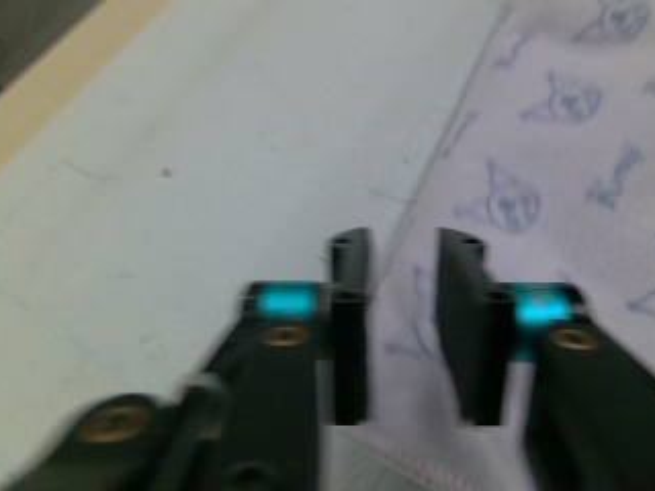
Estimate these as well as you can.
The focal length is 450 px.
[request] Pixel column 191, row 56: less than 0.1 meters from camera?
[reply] No
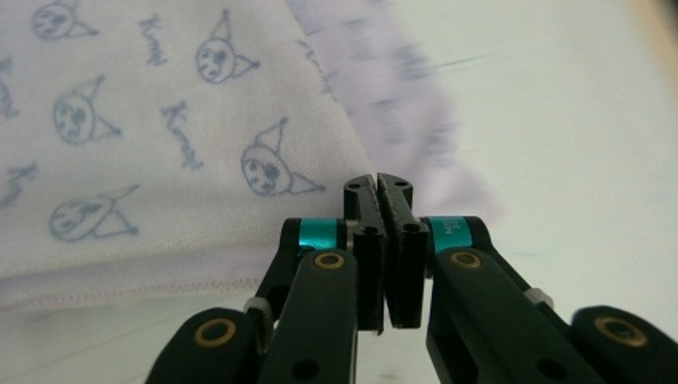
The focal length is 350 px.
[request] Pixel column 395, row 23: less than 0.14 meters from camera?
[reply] No
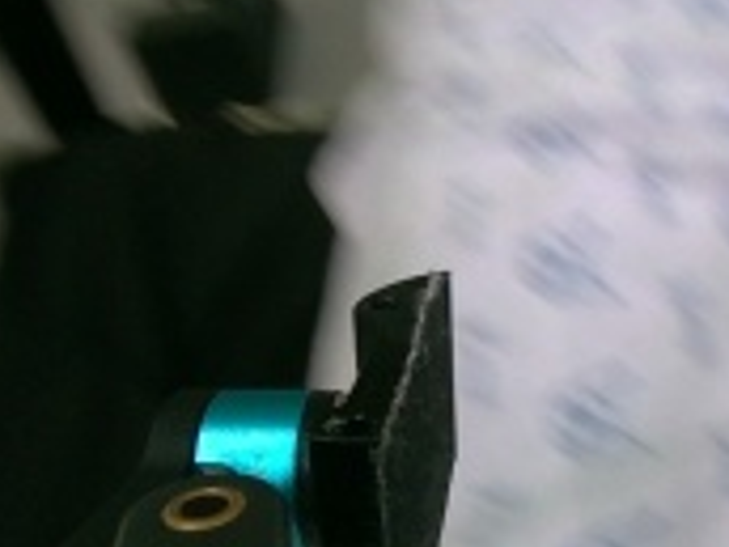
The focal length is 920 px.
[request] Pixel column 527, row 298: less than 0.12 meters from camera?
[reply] No
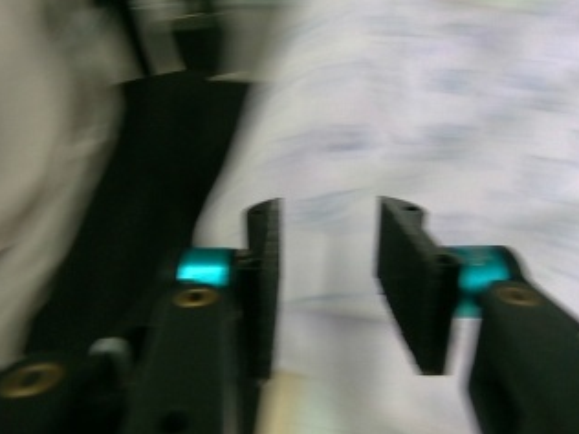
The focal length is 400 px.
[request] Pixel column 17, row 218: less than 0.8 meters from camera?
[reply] Yes
